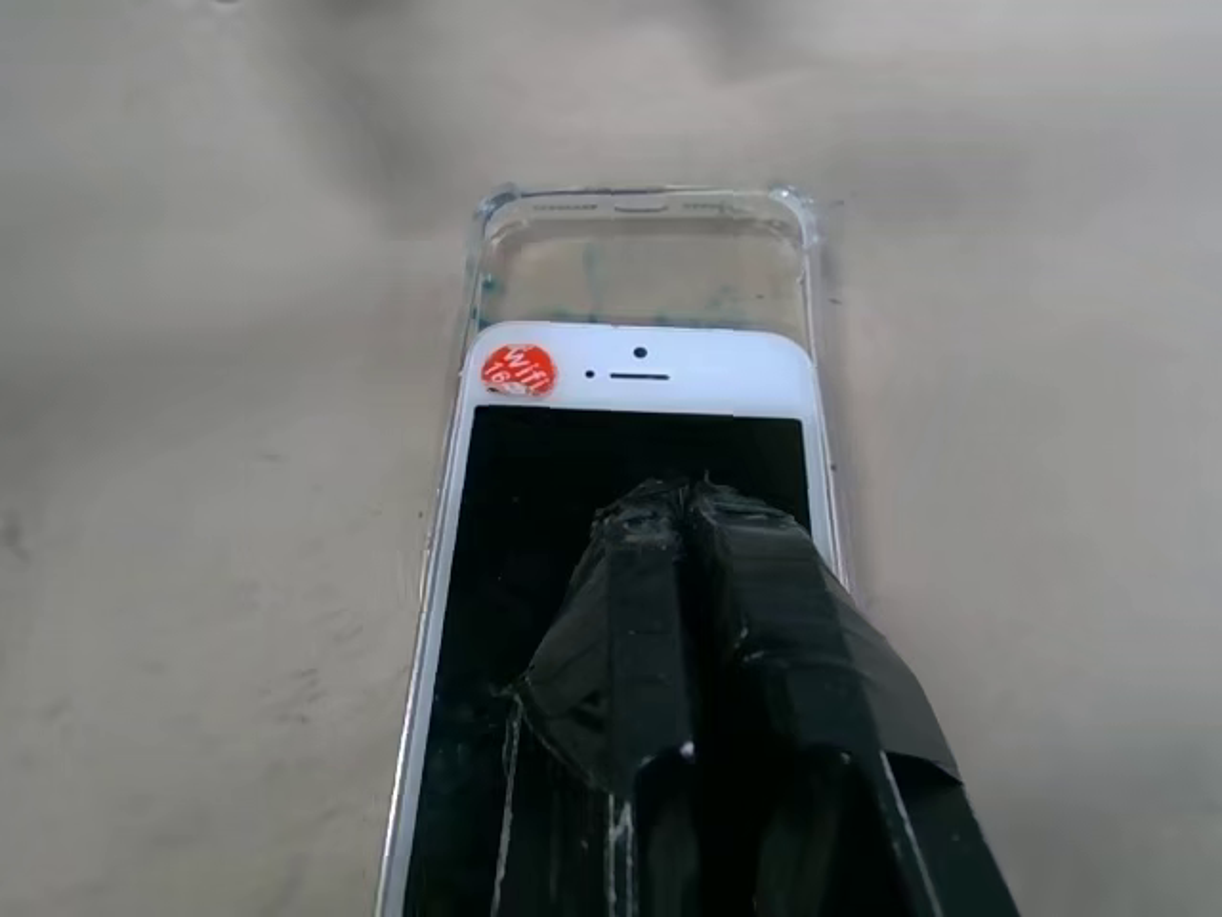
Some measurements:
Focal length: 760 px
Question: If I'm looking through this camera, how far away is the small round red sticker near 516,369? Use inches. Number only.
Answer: 4.7

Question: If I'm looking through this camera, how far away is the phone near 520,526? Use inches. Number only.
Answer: 4.3

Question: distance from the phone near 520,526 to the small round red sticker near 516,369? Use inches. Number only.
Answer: 1.0

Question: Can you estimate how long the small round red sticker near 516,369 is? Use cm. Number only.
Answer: 1.2

